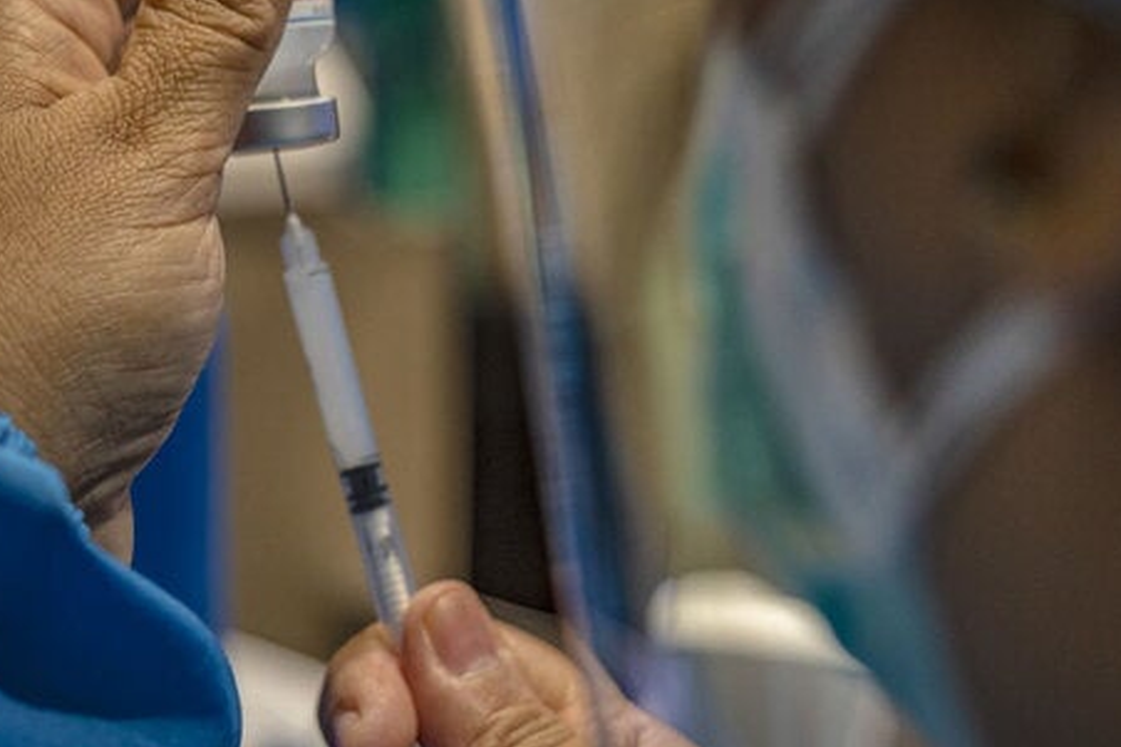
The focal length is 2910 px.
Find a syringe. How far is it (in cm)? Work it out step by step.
Location: (343, 415)
Endpoints: (279, 152), (398, 644)
Apparent size = √((398 − 279)² + (644 − 152)²) = 506 px
Actual size ≈ 9.1 cm
Distance from the camera = focal length × actual size / apparent size = 2910 × 9.1 / 506 = 52.3 cm
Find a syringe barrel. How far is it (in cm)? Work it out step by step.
Location: (326, 348)
Endpoints: (291, 214), (358, 465)
Apparent size = √((358 − 291)² + (465 − 214)²) = 260 px
Actual size ≈ 4.7 cm
Distance from the camera = focal length × actual size / apparent size = 2910 × 4.7 / 260 = 52.6 cm
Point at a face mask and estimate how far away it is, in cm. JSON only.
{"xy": [819, 353], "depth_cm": 41.7}
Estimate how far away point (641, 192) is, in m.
0.444
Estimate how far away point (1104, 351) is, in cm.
39.4
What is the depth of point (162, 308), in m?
0.484
